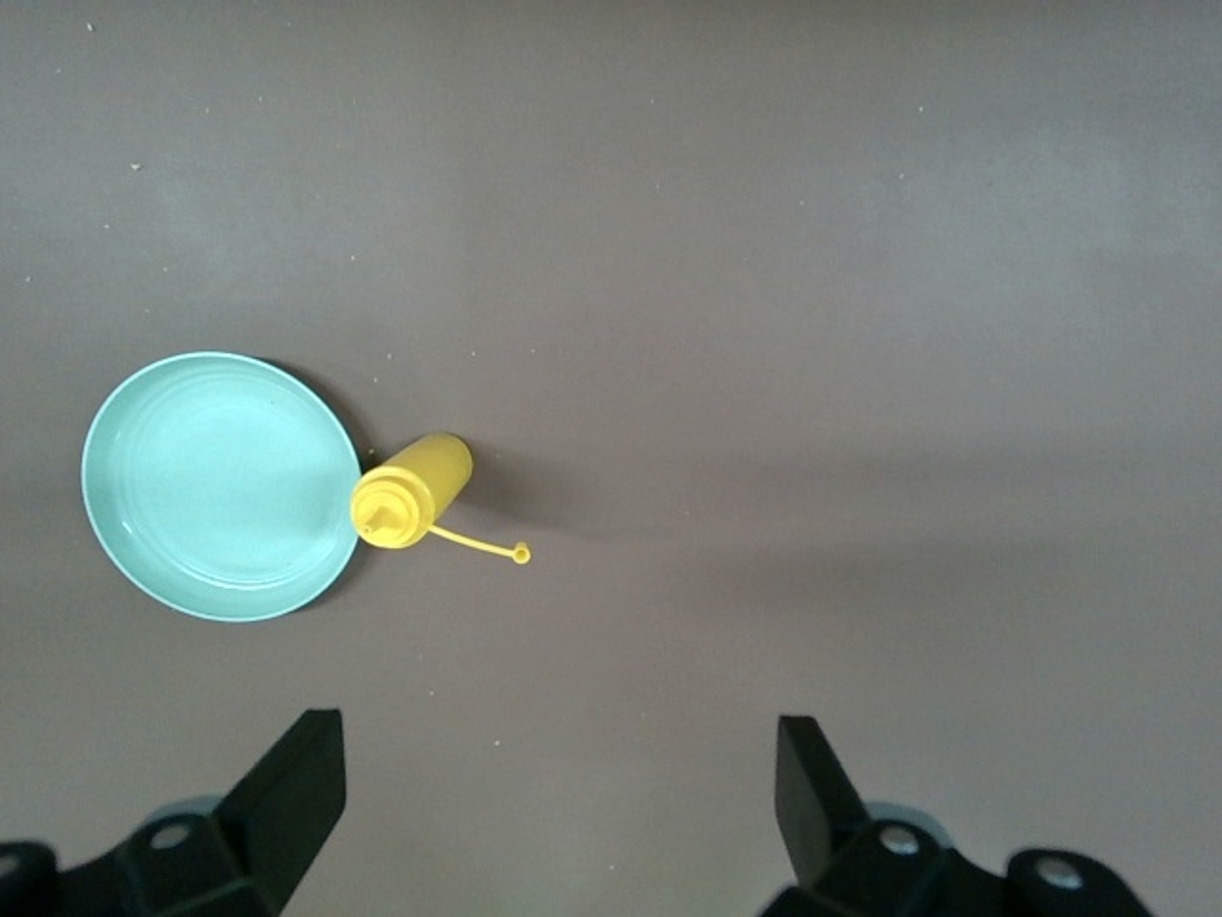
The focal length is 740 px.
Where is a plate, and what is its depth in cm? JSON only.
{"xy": [218, 469], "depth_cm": 54.2}
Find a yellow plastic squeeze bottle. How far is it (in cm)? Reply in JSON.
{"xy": [401, 501], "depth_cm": 40.6}
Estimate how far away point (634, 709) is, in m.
0.597
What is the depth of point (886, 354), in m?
0.547
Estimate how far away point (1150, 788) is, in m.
0.626
